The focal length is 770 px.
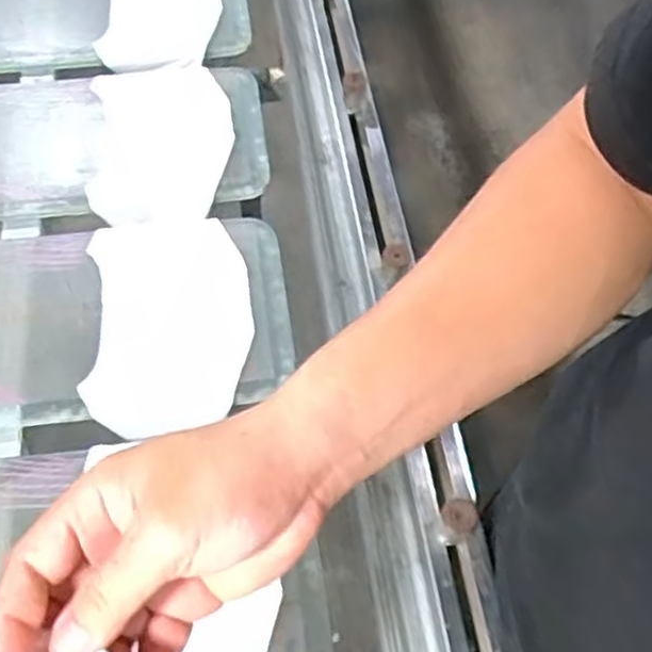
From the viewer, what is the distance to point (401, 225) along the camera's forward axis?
2.378ft

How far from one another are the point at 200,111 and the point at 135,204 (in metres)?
0.15

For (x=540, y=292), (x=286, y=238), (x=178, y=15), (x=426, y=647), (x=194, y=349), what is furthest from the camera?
(x=286, y=238)

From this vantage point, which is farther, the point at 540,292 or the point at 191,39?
the point at 191,39

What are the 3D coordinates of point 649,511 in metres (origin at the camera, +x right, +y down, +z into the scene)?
(0.124, 0.071, 0.310)

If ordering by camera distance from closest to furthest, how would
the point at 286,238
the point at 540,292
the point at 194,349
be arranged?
the point at 540,292 → the point at 194,349 → the point at 286,238

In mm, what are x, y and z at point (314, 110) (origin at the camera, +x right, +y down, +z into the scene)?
(-14, -243, 856)

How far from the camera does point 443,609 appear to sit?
55.4 cm

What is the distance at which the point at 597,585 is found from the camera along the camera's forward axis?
33.0 cm

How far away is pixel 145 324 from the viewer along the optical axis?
71.0 cm

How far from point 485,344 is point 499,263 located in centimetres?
4.1

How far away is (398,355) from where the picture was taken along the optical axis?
13.62 inches

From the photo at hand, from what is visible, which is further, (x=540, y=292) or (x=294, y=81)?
(x=294, y=81)

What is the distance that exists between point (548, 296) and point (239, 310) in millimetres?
399

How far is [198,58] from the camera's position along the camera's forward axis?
0.91 m

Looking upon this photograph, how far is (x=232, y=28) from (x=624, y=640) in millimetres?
830

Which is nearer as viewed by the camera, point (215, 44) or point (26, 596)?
point (26, 596)

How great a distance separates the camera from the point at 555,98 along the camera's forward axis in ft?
7.56

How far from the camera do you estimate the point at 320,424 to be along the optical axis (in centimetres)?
32.0

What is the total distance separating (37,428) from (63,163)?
0.30 m

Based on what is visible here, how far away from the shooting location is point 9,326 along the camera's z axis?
2.228ft

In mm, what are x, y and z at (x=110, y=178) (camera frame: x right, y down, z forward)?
(-225, -154, 781)

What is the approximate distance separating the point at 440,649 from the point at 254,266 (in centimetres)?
37.2
